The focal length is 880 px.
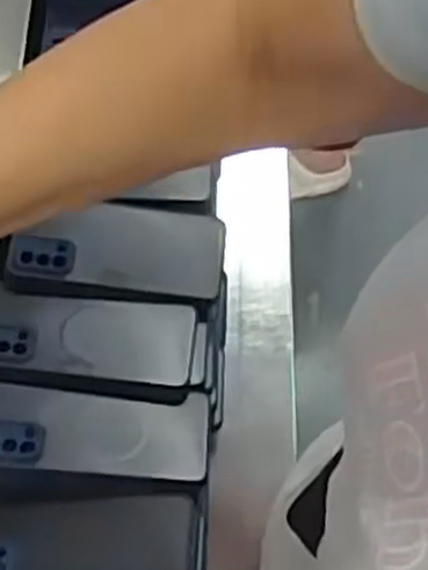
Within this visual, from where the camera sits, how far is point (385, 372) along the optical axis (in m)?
0.28

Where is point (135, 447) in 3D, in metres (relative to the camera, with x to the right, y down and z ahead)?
(-0.053, 0.110, 0.591)

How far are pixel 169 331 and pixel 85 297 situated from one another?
0.07 m

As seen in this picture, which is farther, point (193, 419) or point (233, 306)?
point (233, 306)

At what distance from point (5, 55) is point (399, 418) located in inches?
26.84

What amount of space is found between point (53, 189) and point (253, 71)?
9.3 centimetres

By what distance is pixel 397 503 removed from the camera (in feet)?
0.90

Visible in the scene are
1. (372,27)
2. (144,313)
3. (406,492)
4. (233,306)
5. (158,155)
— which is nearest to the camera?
(406,492)

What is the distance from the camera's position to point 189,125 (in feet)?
1.21

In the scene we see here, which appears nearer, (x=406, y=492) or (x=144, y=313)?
(x=406, y=492)

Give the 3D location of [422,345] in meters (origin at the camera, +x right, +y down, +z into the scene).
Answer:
(0.063, 0.019, 0.271)

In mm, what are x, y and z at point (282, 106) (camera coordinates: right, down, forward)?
(27, -72, 368)

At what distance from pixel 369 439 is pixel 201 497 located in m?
0.31

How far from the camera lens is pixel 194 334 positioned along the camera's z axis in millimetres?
652

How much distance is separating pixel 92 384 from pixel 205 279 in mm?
138

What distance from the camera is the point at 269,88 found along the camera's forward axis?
0.36 meters

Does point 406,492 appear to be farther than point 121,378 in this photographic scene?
No

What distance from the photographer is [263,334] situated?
76.8cm

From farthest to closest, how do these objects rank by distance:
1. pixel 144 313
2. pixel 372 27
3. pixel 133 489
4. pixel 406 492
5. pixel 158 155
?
pixel 144 313
pixel 133 489
pixel 158 155
pixel 372 27
pixel 406 492

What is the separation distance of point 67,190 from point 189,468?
28.1cm

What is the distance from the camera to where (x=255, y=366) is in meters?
0.78

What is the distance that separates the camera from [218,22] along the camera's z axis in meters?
0.37

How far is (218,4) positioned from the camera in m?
0.37
